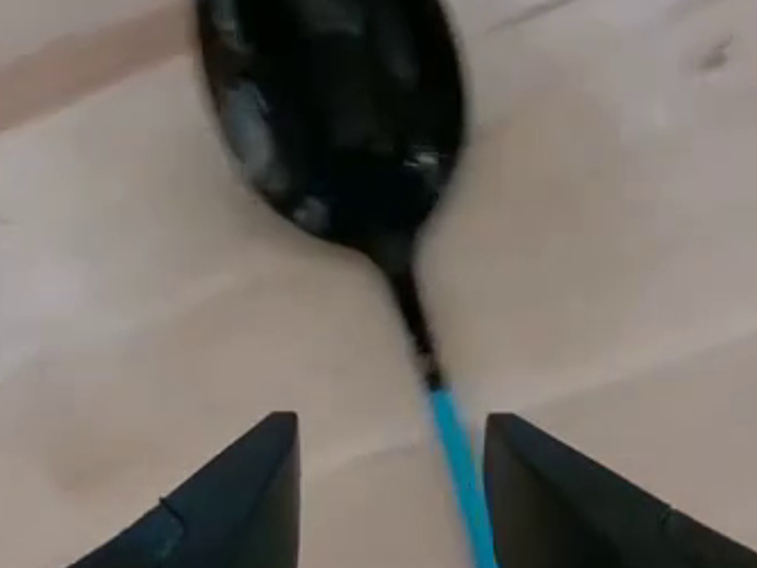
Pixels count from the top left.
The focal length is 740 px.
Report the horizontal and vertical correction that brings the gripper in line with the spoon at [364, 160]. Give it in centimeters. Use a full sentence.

Lining up the fingers on the spoon at [364, 160] means moving them 0.6 cm to the left and 4.1 cm up.

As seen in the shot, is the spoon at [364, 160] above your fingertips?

Yes.

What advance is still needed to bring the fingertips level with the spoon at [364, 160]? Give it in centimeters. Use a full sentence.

In the pointing direction, the distance still to close between the jaws and the spoon at [364, 160] is 1.4 cm.

